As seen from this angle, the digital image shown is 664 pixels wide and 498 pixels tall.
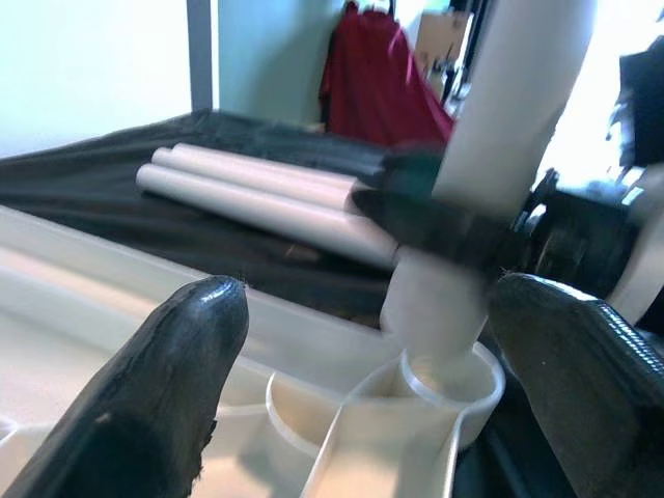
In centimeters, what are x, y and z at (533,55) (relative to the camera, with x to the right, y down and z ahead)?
(7.0, -6.9, 14.9)

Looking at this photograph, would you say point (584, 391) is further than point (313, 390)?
No

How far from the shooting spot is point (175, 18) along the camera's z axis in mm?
809

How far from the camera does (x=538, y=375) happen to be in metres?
0.08

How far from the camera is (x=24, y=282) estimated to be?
9.69 inches

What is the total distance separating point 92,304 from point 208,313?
19.5cm

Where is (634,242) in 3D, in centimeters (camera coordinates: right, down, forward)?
(10.8, -0.3, 15.3)

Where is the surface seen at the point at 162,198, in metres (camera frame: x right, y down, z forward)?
(-0.192, -0.057, 0.462)

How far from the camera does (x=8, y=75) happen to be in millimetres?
540

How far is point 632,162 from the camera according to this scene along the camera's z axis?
152 mm

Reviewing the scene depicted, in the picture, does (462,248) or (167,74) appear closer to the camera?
(462,248)

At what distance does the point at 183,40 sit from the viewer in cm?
83.5

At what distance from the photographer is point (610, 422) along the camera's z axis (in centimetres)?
6.3

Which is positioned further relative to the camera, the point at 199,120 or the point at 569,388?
the point at 199,120

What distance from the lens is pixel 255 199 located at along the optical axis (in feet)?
1.31

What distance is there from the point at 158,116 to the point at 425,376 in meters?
0.80

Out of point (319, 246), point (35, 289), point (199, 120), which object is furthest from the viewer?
point (199, 120)

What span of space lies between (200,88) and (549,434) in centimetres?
96.6

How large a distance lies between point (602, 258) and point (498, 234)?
0.126 feet

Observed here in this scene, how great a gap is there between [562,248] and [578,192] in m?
0.02

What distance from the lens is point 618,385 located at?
6.2 centimetres

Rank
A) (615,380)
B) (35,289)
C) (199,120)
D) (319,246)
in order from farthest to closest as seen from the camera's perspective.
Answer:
(199,120)
(319,246)
(35,289)
(615,380)
